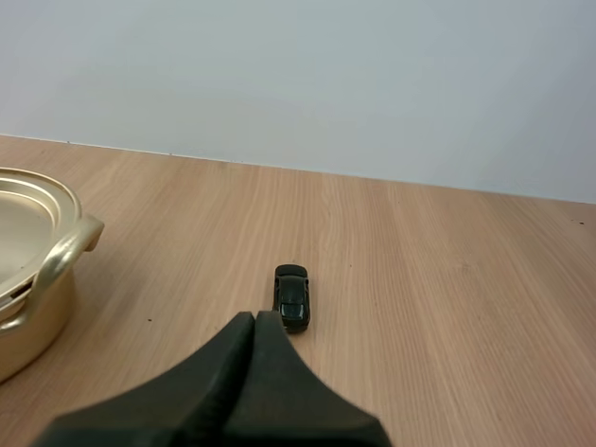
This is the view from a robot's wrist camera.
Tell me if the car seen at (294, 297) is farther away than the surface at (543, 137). no
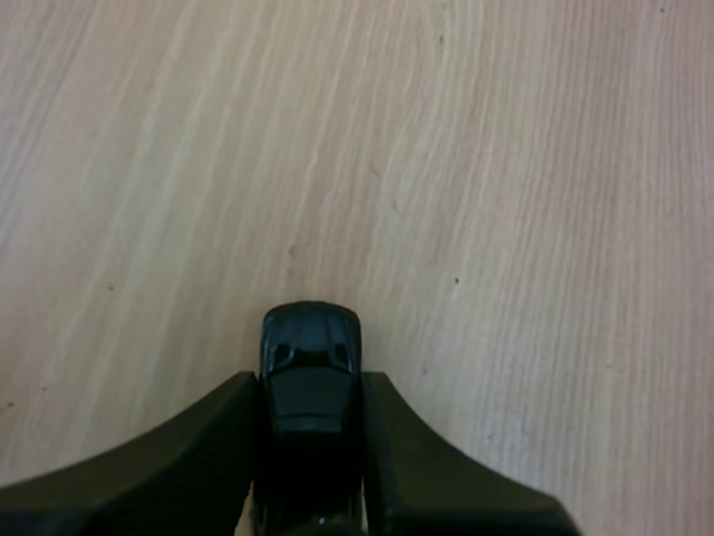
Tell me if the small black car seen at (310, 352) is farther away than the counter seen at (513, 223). no
